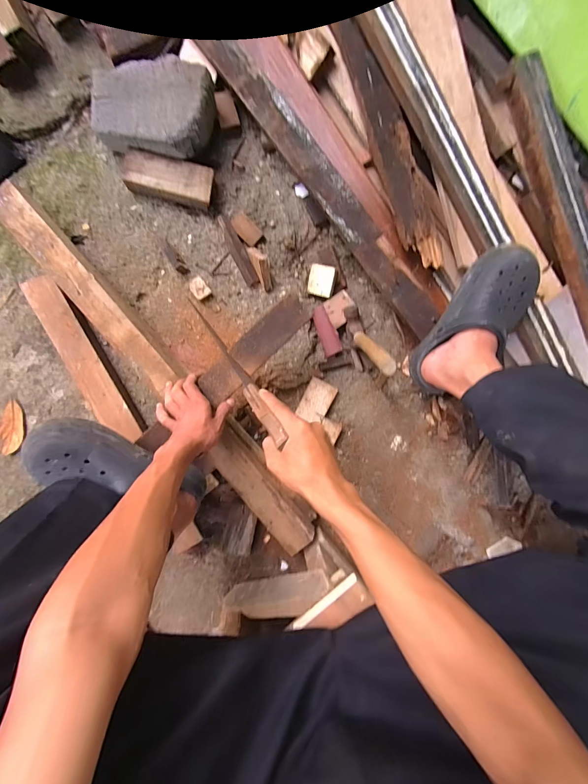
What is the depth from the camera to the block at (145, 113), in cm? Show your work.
Opposite edges: (90, 107), (216, 107)
Physical span across the line of sight: about 21.9 cm
Apparent span = 216 - 90 = 126 px
Focal length: about 340 px
Distance from the camera = focal length * physical span / apparent span = 340 * 21.9 / 126 = 59.1 cm
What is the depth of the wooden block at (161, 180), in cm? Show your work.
Opposite edges: (120, 167), (212, 189)
Physical span across the line of sight: about 17.9 cm
Apparent span = sqrt((212 - 120)^2 + (189 - 167)^2) = 95 px
Distance from the camera = focal length * physical span / apparent span = 340 * 17.9 / 95 = 64.1 cm
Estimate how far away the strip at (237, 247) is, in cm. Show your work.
Opposite edges: (221, 215), (257, 286)
Physical span across the line of sight: about 15.5 cm
Apparent span = sqrt((257 - 221)^2 + (286 - 215)^2) = 80 px
Distance from the camera = focal length * physical span / apparent span = 340 * 15.5 / 80 = 65.9 cm
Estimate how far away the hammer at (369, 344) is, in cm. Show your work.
Opposite edges: (343, 309), (391, 376)
Physical span across the line of sight: about 14.8 cm
Apparent span = sqrt((391 - 343)^2 + (376 - 309)^2) = 82 px
Distance from the camera = focal length * physical span / apparent span = 340 * 14.8 / 82 = 61.4 cm
